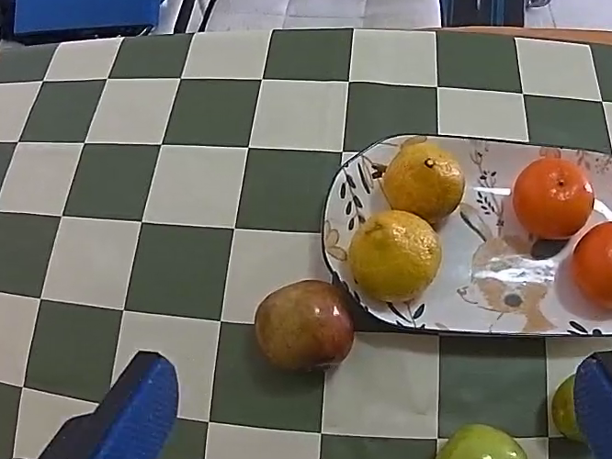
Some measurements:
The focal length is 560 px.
Query: Do you know how wide the orange seen at (553, 200) is? Use centimetres.
Result: 6.0 cm
